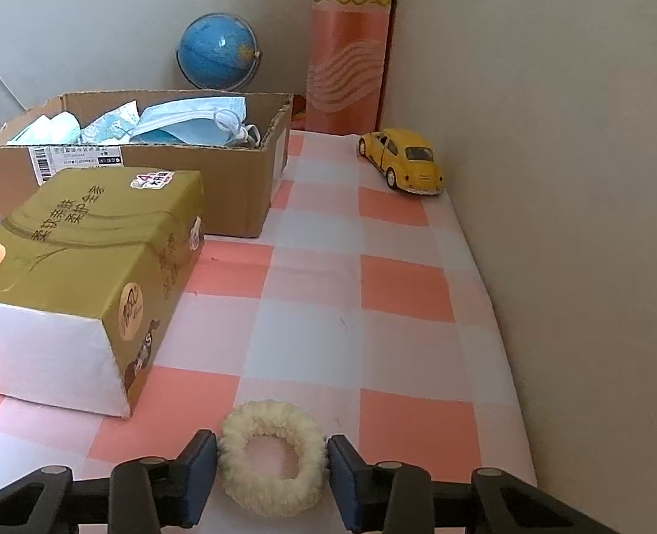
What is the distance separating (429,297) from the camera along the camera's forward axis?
0.267m

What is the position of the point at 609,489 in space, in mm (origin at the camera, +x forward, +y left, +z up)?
(129, -108, -76)

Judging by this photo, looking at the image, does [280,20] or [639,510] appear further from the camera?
[280,20]

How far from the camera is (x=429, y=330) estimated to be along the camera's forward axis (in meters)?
0.242

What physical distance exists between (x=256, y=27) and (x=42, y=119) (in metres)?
0.973

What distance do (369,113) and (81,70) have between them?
3.024 ft

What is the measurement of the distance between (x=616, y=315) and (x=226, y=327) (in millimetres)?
183

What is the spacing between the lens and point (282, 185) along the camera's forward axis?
37.3cm

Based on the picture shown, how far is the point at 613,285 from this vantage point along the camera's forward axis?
0.519 ft

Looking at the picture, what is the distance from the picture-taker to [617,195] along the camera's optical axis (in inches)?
6.33

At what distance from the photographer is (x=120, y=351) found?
155 millimetres

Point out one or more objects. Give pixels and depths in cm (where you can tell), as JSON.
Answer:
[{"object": "yellow toy car", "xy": [403, 159], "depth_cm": 38.3}, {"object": "globe", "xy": [219, 53], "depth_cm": 98.8}, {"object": "cream fluffy scrunchie", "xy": [273, 465]}]

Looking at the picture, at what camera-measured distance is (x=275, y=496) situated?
119mm

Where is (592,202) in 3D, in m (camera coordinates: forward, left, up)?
(0.180, -0.120, 0.033)

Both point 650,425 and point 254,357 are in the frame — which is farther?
point 254,357

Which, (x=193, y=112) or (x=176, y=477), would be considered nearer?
(x=176, y=477)

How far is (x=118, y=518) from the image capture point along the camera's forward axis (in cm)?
6.2

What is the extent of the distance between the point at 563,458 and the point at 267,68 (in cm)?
125.1
